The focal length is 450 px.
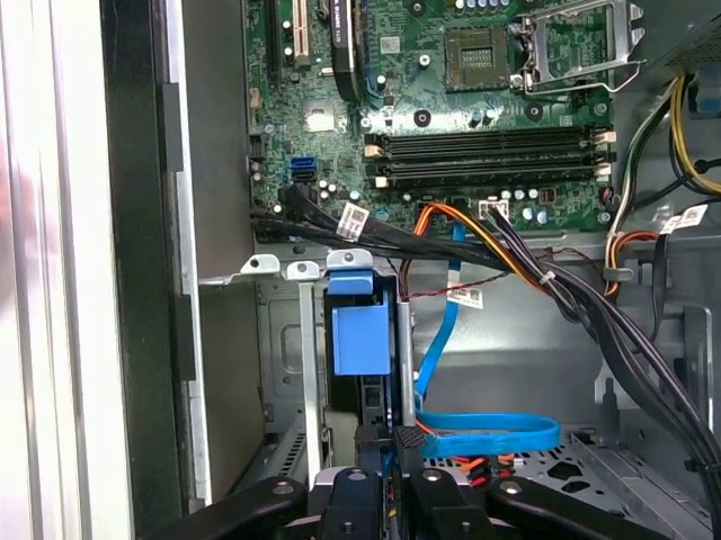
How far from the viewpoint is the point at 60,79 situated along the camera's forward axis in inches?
13.58

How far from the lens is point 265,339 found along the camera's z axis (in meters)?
0.333

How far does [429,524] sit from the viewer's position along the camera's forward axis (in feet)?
0.312

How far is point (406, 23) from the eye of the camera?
0.305 m

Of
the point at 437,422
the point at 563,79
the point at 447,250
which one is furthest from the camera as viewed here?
the point at 563,79

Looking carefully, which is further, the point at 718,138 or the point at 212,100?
the point at 718,138

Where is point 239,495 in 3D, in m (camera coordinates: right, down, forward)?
(-0.029, 0.053, 0.107)

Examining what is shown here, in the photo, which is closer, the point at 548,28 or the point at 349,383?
the point at 349,383

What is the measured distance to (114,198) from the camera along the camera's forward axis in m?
0.158

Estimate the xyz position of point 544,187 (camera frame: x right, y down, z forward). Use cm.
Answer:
(12.6, -5.9, 30.1)

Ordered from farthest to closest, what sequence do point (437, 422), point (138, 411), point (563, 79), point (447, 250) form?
point (563, 79) > point (447, 250) > point (437, 422) > point (138, 411)

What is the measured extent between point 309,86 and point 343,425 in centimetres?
23.5

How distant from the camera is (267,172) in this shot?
0.311 m

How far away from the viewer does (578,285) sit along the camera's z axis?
0.807 ft

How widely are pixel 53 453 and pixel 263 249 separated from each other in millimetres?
242

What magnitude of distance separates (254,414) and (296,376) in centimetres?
4.5

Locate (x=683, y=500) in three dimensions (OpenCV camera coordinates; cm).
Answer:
(17.3, 12.0, 23.5)

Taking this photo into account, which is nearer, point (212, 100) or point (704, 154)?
point (212, 100)

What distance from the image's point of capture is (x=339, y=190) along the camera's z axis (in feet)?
1.015

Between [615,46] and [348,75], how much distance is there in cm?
17.3

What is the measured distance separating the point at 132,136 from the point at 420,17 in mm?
231

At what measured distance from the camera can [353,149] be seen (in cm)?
30.9

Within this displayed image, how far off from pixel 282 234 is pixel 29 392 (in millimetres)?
248
